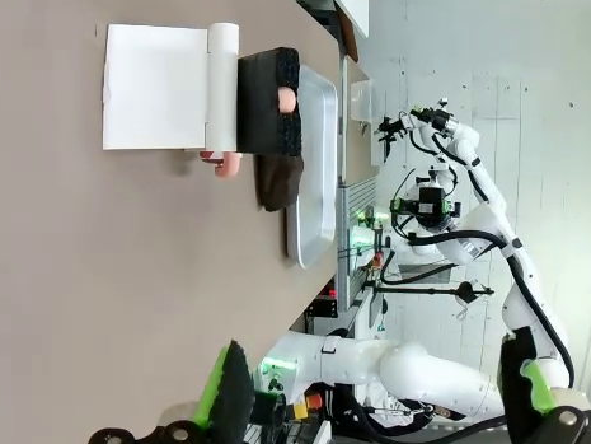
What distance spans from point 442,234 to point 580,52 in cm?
319.4

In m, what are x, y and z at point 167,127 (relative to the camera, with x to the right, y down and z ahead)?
(-0.106, -0.075, 0.362)

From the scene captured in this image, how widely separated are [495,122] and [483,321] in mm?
1670

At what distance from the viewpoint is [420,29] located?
3609 mm

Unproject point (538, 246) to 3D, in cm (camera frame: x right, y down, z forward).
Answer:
(202.7, 22.2, 350.0)

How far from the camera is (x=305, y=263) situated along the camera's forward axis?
83.0cm

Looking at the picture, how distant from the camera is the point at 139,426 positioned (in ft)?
1.296

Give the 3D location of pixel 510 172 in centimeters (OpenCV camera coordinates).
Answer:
(177.0, -40.1, 351.3)

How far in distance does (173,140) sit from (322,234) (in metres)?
0.671

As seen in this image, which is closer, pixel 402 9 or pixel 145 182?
pixel 145 182

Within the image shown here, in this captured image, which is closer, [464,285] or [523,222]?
[464,285]

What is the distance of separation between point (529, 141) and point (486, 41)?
0.919 meters

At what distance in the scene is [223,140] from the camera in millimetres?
370

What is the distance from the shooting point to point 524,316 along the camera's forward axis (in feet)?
3.068

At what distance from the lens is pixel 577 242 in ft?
10.991

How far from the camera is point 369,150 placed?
2685mm

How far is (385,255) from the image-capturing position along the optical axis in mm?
2406

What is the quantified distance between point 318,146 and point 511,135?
3092 millimetres

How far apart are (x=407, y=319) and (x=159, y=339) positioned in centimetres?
368.1

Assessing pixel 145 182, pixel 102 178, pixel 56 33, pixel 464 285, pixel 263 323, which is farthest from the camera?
pixel 464 285

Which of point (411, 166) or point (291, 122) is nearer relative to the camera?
point (291, 122)

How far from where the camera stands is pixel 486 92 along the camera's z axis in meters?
3.486

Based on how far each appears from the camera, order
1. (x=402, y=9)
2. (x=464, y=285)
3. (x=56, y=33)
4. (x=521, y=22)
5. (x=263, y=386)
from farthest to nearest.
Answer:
(x=402, y=9), (x=521, y=22), (x=464, y=285), (x=263, y=386), (x=56, y=33)
